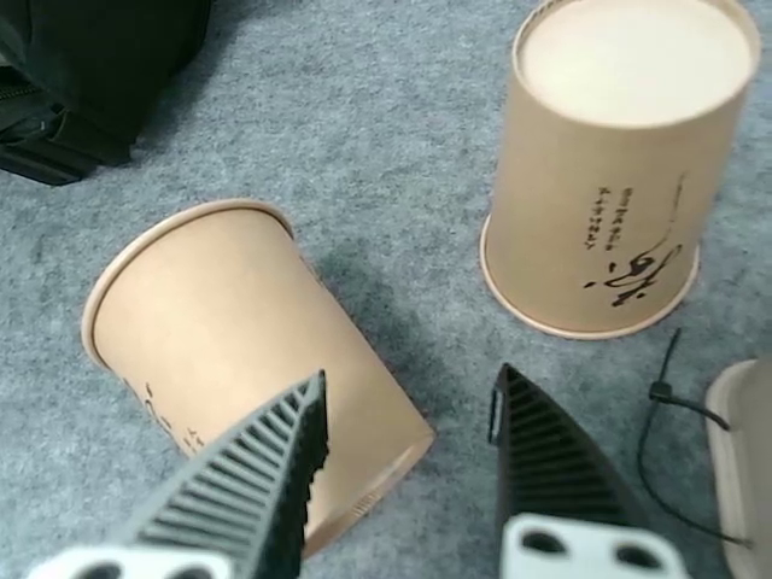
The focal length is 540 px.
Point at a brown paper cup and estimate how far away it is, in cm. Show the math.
Location: (210, 314)
Endpoints: (179, 446), (330, 297)
Apparent size = √((330 − 179)² + (446 − 297)²) = 212 px
Real size ≈ 6.3 cm
Depth = focal length × real size / apparent size = 540 × 6.3 / 212 = 16.0 cm
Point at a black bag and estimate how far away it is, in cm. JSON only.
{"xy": [87, 71], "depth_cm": 27.6}
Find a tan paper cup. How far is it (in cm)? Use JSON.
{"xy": [607, 186], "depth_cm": 14.8}
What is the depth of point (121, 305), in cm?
16.2
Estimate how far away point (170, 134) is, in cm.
29.7
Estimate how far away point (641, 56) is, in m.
0.139
